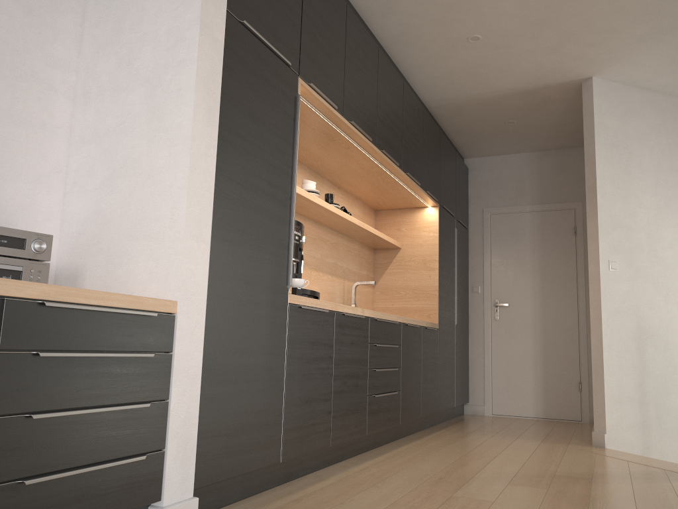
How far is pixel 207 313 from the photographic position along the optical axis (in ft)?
6.93

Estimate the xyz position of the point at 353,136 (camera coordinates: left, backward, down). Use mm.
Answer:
(-90, -3535, -712)

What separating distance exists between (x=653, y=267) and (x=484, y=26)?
7.18ft

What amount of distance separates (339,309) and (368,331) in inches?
17.3

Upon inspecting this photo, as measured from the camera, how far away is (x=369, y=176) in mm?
4347

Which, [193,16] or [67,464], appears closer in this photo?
[67,464]

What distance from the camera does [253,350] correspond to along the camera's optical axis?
2.38 m

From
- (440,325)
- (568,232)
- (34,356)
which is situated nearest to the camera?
(34,356)

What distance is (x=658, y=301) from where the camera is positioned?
435 centimetres

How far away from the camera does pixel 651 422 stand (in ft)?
13.7

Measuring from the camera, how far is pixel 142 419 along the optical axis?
180 centimetres

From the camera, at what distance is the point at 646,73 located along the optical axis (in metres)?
4.36

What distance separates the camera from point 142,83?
7.21 ft

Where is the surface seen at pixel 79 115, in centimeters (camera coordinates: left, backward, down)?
(102, -231, -55)

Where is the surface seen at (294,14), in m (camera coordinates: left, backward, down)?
(0.21, -2.81, -1.15)

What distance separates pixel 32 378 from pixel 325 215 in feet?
8.97

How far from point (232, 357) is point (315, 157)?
2.02 m

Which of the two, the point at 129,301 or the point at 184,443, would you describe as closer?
the point at 129,301

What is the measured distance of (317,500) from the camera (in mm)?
2388

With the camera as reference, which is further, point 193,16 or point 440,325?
point 440,325

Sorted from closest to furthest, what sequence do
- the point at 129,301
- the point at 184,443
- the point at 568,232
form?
the point at 129,301 → the point at 184,443 → the point at 568,232

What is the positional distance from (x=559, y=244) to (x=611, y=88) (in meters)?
1.81

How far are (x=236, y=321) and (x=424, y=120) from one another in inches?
122
